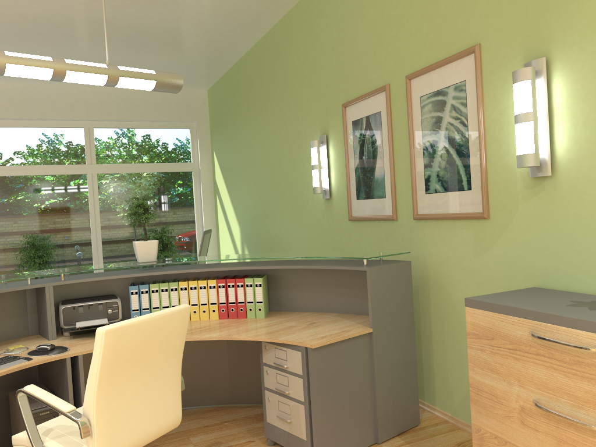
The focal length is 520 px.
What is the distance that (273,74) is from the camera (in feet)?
19.0

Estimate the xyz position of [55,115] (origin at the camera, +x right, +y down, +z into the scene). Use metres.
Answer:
(-3.55, -1.58, 7.54)

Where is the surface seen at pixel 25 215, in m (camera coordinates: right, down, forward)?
(-3.95, -0.11, 7.50)

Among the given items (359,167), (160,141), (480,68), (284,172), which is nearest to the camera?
(480,68)

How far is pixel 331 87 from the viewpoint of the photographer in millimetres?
4579

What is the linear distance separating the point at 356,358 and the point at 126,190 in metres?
6.01

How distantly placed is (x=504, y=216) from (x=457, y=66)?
96 cm

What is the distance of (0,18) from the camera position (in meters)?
5.05

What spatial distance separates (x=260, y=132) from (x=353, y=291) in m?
3.30

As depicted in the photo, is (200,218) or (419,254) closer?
(419,254)

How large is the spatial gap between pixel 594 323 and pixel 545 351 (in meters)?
0.27

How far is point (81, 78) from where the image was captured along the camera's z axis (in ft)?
9.57

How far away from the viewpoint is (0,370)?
268 cm

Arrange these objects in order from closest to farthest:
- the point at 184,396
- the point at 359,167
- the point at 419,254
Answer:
the point at 419,254
the point at 184,396
the point at 359,167

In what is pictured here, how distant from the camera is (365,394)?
10.1ft

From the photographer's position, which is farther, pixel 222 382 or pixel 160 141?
pixel 160 141

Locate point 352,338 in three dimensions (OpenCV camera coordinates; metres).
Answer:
(0.32, 0.67, 3.02)

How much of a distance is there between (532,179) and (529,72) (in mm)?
539

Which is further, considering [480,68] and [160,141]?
[160,141]

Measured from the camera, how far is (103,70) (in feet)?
9.71

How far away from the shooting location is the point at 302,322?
340 centimetres

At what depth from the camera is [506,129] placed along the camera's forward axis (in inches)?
110

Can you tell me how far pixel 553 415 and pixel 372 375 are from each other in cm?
121
